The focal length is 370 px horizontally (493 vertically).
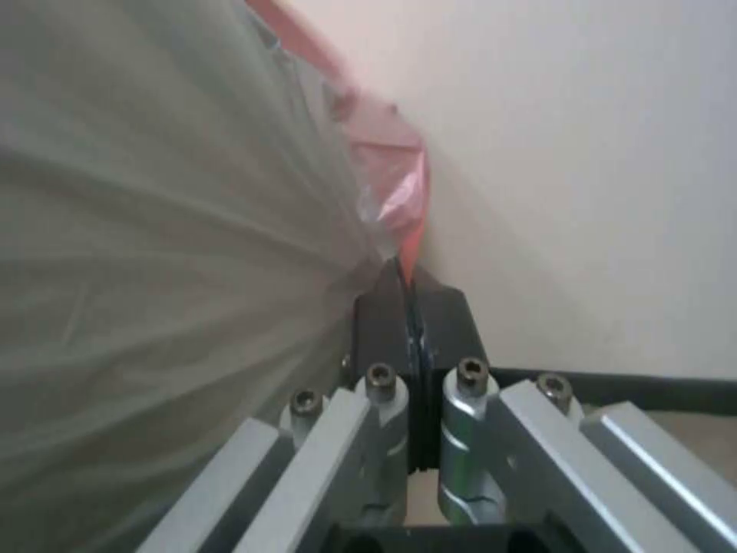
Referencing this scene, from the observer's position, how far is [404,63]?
1.598 feet

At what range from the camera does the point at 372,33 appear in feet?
1.620

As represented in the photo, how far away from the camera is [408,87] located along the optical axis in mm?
487
